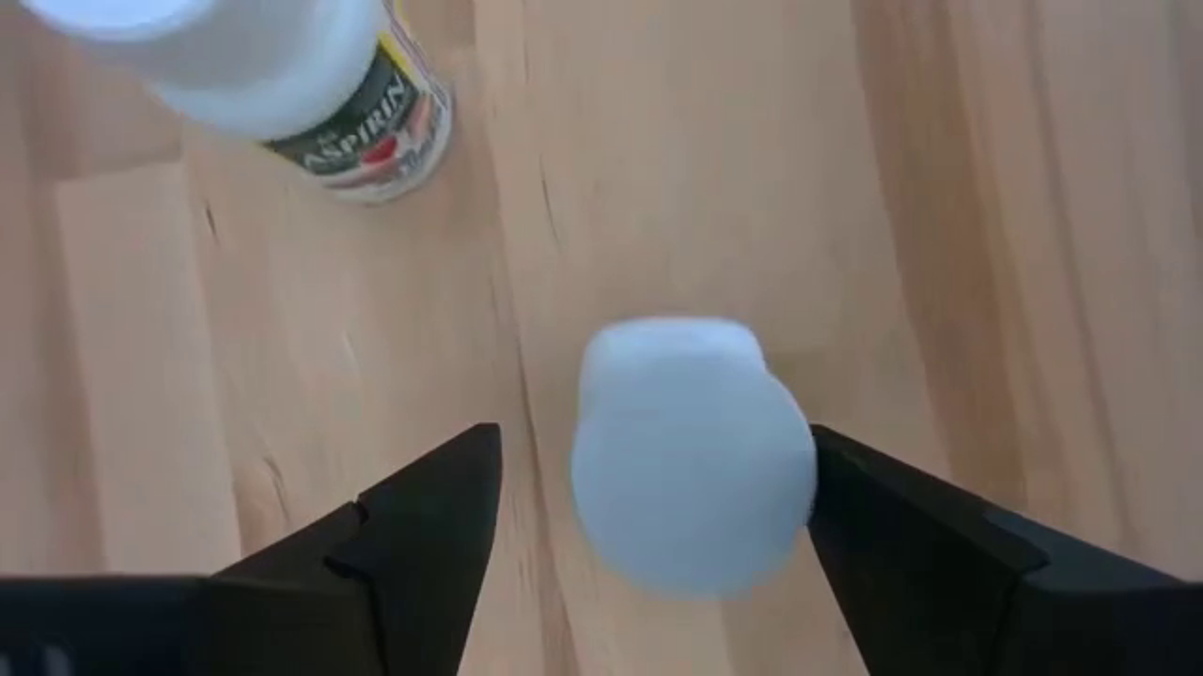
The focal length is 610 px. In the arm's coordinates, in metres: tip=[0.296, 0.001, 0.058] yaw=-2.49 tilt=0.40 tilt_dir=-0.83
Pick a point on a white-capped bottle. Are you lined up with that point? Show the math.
White-capped bottle: pixel (297, 74)
Spot straight below the gripper: (655, 447)
Error right in the image ~ -0.064 m
Error up in the image ~ 0.066 m
Image right, in the arm's axes = (cos(yaw), sin(yaw)) = (cos(-2.49), sin(-2.49)) = (-0.795, -0.606)
Image up, in the arm's axes = (-sin(yaw), cos(yaw)) = (0.606, -0.795)
Move = error right * image right + error up * image up = -0.064 * (-0.795, -0.606) + 0.066 * (0.606, -0.795) = (0.091, -0.014) m
Target = tip + move = (0.296, 0.001) + (0.091, -0.014) = (0.387, -0.013) m
Length of the move = sqrt(0.091**2 + (-0.014)**2) = 0.092 m
Lined up (within 0.02 m)? 0.092 >= 0.02, so no
